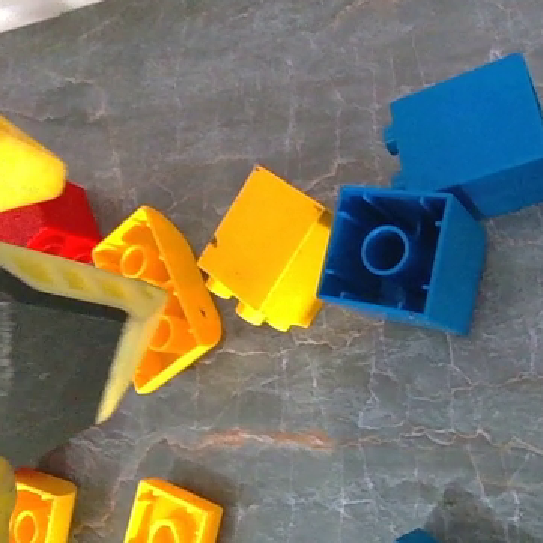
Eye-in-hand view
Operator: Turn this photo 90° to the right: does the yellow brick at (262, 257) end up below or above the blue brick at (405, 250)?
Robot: Above
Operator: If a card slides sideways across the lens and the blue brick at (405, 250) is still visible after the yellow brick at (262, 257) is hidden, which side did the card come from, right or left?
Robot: Left
